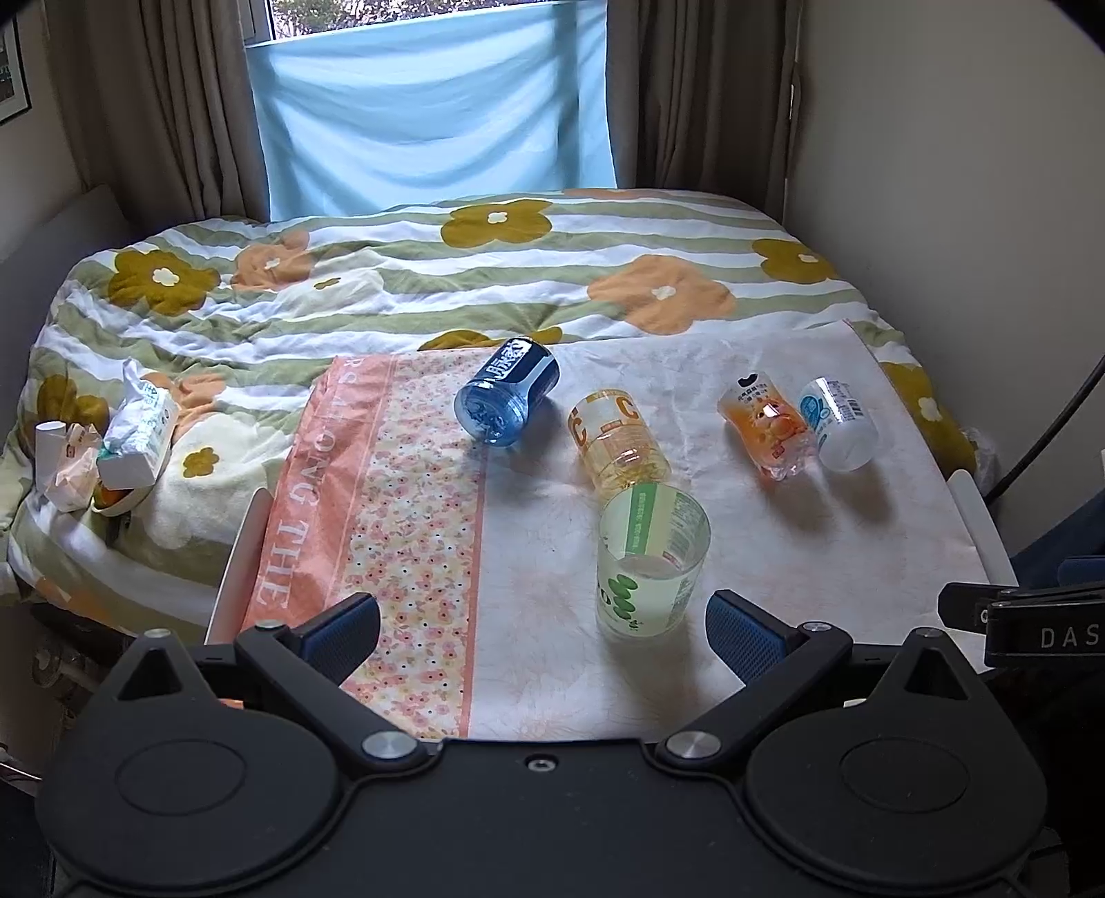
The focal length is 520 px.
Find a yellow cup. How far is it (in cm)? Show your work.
Pixel: (619, 445)
Edge pixels: (581, 458), (649, 429)
Apparent size = sqrt((649 - 581)^2 + (458 - 429)^2) = 74 px
Physical size: about 5.7 cm
Distance = focal length * physical size / apparent size = 520 * 5.7 / 74 = 40.1 cm
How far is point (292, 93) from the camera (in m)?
1.108
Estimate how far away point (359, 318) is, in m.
0.929
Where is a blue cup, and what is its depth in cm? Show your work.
Pixel: (508, 400)
Edge pixels: (473, 437), (537, 343)
Apparent size = sqrt((537 - 473)^2 + (437 - 343)^2) = 114 px
Physical size: about 10.1 cm
Distance = focal length * physical size / apparent size = 520 * 10.1 / 114 = 46.1 cm
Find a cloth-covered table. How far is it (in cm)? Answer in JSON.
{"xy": [553, 664], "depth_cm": 33.1}
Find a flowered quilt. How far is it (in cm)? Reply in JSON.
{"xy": [484, 275], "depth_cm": 98.4}
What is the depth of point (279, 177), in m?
1.320
